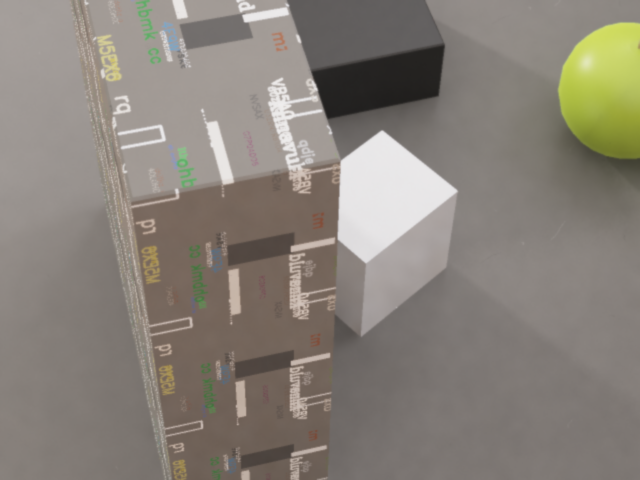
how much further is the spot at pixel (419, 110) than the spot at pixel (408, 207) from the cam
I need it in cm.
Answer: 11.4 centimeters.
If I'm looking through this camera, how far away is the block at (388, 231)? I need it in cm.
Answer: 64.8 centimeters.
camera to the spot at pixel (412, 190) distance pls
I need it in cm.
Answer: 66.2 centimeters.
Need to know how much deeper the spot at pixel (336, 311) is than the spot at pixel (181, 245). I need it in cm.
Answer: 28.7 centimeters.
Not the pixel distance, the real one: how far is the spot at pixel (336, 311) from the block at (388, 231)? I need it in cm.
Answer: 6.2 centimeters.
